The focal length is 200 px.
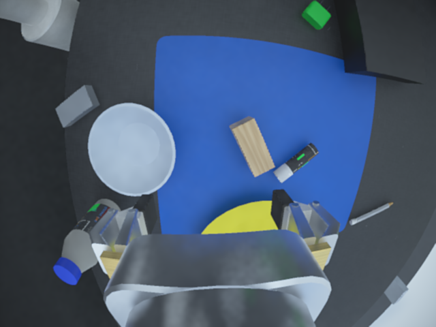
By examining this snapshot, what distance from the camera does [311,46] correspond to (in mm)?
210

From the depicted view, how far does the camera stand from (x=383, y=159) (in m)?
0.27

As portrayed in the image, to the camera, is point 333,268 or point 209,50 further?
point 333,268

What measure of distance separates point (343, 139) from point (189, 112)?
0.723ft

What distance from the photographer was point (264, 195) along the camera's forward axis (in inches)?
10.70

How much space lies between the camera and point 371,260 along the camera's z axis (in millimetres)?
361

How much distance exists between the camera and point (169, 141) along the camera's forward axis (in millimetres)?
217

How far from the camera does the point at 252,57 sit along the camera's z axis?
213 millimetres

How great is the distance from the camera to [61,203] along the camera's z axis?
510 millimetres

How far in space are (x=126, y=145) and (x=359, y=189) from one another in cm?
37.3

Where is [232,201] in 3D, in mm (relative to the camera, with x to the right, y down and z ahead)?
(19, 52, 271)

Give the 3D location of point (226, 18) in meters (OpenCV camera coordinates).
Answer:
(0.010, -0.175, 0.196)

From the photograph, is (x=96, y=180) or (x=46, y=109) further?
(x=46, y=109)

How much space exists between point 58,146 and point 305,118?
0.66 metres

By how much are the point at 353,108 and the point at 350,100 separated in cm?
1.4

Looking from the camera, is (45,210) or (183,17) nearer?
(183,17)

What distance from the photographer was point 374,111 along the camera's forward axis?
24.2 centimetres
